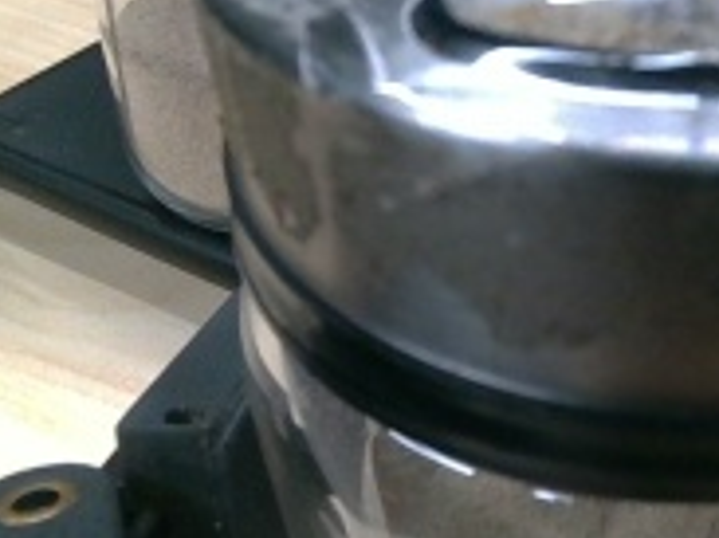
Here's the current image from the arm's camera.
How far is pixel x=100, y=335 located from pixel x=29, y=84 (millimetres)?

74 millimetres.

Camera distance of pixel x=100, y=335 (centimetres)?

17.9 centimetres.

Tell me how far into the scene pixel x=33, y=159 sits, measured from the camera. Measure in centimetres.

19.6 centimetres.

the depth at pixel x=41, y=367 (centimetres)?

17.4 centimetres.

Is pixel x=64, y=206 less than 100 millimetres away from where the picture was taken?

No.

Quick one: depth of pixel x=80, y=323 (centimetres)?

18.2 centimetres.

